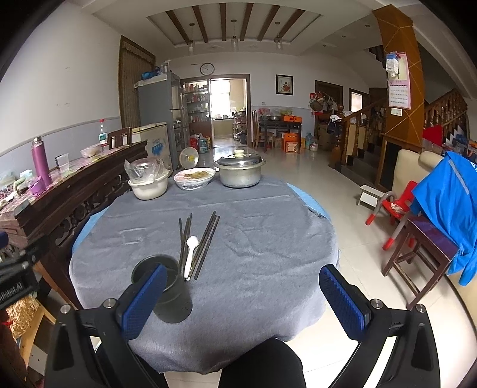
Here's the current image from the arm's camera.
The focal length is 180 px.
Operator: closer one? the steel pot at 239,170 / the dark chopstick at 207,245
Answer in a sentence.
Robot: Pretty sure it's the dark chopstick.
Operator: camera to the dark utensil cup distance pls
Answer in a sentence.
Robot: Its depth is about 24.2 cm.
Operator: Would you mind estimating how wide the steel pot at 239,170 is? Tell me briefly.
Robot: Around 19.7 cm across.
